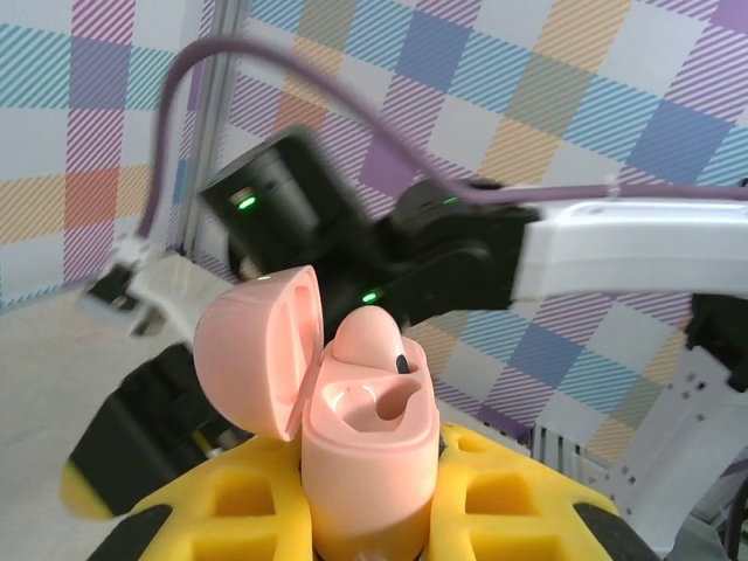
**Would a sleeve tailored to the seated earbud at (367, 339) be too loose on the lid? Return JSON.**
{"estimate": "no"}

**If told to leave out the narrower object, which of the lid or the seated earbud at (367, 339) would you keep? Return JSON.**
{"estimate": "the lid"}

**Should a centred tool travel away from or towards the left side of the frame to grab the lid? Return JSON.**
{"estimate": "towards"}

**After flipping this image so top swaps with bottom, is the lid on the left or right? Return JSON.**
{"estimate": "left"}

